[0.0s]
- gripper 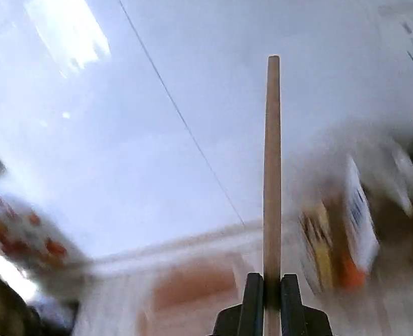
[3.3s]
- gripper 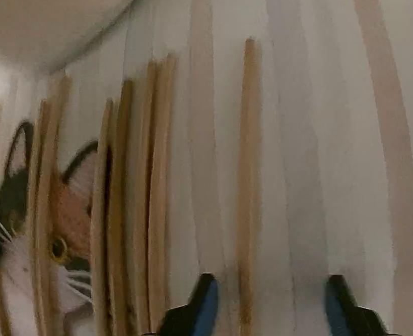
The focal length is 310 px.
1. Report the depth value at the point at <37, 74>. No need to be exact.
173 mm
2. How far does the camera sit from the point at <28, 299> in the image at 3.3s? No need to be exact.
156 mm
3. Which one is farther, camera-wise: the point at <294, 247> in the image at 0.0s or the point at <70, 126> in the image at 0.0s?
The point at <294, 247> in the image at 0.0s
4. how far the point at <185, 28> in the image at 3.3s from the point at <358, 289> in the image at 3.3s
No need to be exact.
146 mm
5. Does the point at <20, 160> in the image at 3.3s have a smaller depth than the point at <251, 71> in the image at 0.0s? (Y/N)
Y
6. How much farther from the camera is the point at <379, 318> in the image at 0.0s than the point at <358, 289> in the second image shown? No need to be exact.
228 mm
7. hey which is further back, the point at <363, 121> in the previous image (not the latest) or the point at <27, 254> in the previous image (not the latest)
The point at <27, 254> in the previous image (not the latest)
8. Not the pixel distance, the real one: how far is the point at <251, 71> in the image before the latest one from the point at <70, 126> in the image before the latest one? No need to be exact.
265 mm
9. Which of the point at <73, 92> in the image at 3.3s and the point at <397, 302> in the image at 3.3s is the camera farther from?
The point at <73, 92> in the image at 3.3s
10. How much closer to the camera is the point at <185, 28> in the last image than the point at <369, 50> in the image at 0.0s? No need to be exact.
157 mm
